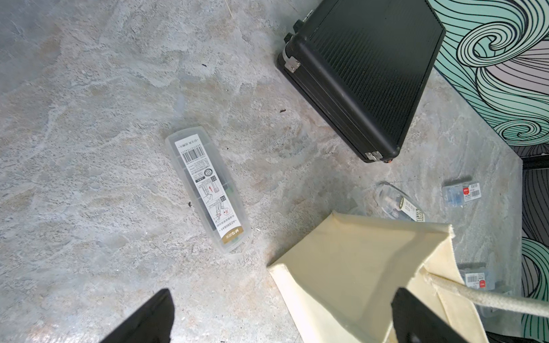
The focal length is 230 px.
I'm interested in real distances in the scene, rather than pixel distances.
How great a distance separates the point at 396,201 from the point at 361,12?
277mm

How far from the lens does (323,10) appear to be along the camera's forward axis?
0.282 meters

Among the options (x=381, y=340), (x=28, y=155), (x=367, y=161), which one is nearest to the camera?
(x=381, y=340)

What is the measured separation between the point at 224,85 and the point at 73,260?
0.221m

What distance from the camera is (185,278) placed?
243mm

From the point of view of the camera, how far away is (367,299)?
17.6 centimetres

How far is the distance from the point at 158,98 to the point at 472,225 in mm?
672

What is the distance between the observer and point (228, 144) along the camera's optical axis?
0.278 meters

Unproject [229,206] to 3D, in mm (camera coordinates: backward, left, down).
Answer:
(-249, 48, 35)

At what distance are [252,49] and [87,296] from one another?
1.006 feet

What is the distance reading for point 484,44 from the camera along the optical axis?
1.539ft

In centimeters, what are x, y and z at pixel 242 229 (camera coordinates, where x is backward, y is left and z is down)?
(-25.3, 3.5, 6.0)

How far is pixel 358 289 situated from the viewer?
18.7 cm

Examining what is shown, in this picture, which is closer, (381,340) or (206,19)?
(381,340)

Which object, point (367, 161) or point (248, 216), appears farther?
point (367, 161)

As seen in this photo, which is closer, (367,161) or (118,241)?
(118,241)

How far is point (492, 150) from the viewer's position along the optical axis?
1.970 feet

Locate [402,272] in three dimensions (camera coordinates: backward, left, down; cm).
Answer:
(-17.9, -10.3, 7.5)

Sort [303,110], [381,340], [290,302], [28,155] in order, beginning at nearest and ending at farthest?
[381,340], [28,155], [290,302], [303,110]

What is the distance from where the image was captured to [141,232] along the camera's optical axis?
0.757 feet

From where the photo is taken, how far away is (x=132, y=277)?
8.79 inches

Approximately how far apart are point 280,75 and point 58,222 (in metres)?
0.283

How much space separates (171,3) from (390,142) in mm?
319
